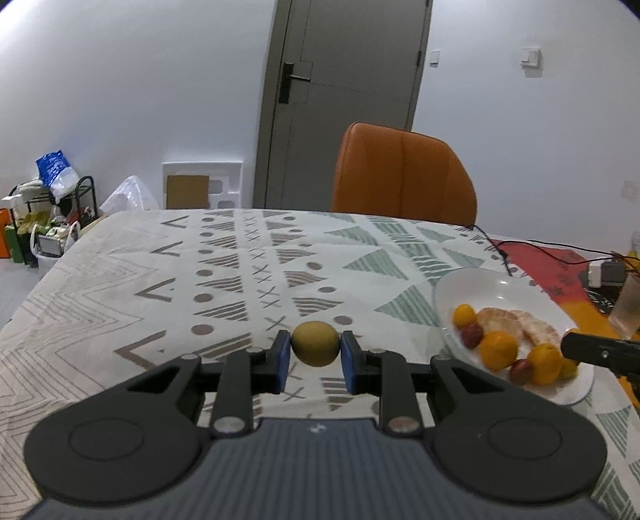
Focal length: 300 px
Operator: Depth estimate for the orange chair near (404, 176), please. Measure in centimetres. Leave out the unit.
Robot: 78.8
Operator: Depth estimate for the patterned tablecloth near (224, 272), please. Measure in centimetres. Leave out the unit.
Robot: 31.0
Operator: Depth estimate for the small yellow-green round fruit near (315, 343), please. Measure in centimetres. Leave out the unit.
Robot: 13.7
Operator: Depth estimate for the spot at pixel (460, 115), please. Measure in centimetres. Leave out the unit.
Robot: 118.9
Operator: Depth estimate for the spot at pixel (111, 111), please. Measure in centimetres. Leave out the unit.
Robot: 117.2
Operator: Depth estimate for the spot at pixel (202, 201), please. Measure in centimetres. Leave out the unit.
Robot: 152.9
